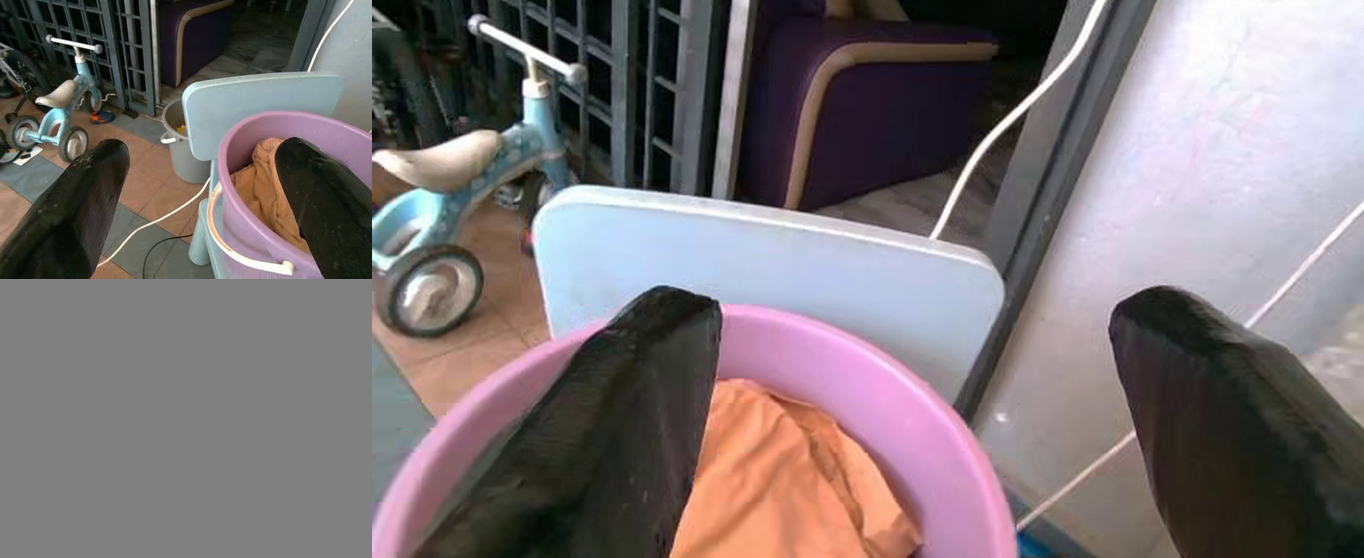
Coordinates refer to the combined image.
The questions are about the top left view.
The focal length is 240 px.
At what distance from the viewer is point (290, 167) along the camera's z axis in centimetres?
9.0

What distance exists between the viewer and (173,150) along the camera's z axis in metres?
0.990

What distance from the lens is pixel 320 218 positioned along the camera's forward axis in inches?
2.82

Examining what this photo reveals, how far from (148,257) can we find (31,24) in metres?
1.497

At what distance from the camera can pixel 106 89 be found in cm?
143.1

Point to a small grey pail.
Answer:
[177,140]

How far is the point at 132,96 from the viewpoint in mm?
1422

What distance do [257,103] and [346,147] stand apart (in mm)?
192

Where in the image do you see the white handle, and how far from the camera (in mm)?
(248, 261), 289 mm

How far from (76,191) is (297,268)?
26.9cm

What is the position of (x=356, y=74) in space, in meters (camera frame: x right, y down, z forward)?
(0.599, -0.231, 0.832)

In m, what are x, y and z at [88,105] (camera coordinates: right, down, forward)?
(-0.572, -0.197, 1.357)

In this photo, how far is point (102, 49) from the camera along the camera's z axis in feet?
4.187

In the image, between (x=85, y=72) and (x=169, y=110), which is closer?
(x=169, y=110)

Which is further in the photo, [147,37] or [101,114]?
[101,114]

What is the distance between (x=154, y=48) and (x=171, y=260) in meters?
1.030

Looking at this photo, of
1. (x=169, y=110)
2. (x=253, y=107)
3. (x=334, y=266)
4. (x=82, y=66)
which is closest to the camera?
(x=334, y=266)

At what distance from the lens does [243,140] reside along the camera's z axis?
462 mm

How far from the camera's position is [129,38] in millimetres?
1197
